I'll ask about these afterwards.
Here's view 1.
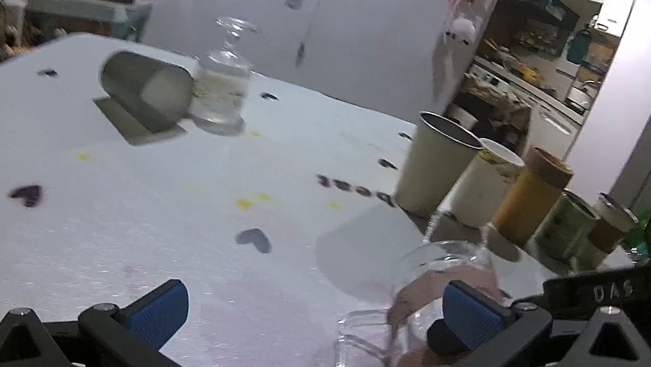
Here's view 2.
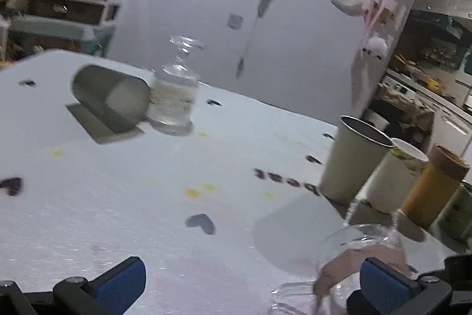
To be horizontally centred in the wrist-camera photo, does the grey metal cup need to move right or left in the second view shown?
left
